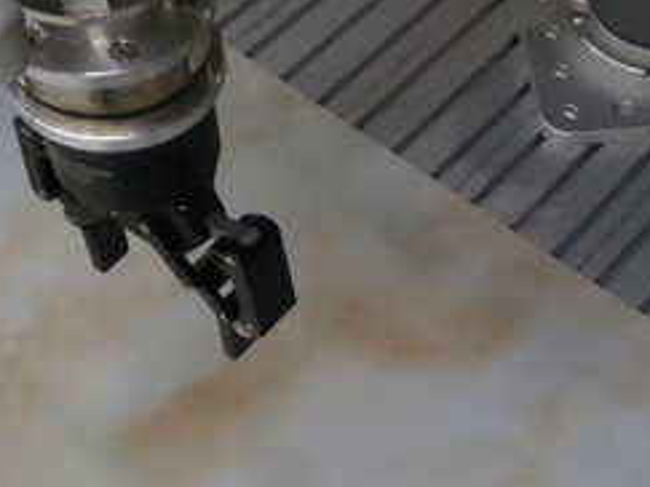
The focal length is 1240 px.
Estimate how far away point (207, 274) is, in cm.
57.6
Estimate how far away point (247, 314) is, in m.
0.57
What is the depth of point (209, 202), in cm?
55.4
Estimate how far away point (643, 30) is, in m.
0.98
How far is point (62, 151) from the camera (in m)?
0.51
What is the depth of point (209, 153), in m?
0.53
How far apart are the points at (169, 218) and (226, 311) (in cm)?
5.5
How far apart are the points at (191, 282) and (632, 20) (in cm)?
54.8
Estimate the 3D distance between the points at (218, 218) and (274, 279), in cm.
3.9
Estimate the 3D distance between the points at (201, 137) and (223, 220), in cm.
4.0
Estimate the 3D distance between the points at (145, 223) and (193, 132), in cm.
6.0
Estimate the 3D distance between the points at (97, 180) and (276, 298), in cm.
10.4
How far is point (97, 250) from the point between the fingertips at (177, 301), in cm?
4.9
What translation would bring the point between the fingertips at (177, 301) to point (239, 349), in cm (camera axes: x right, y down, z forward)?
3.5, 2.6, -2.4
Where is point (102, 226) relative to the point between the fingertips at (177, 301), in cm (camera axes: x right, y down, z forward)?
-3.6, -3.7, -1.3
